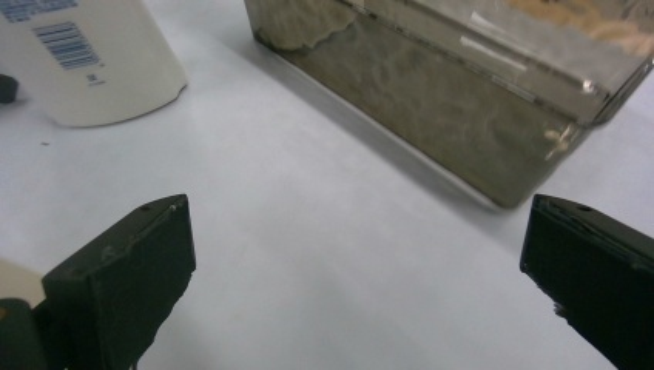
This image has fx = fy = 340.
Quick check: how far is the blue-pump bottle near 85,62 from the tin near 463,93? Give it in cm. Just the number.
22.6

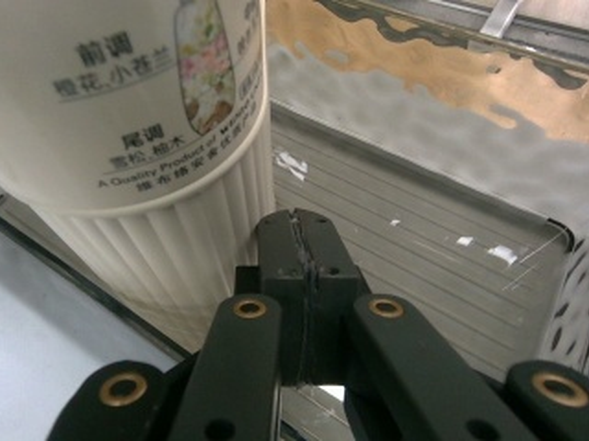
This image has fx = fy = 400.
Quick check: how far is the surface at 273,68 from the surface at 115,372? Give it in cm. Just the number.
19.4

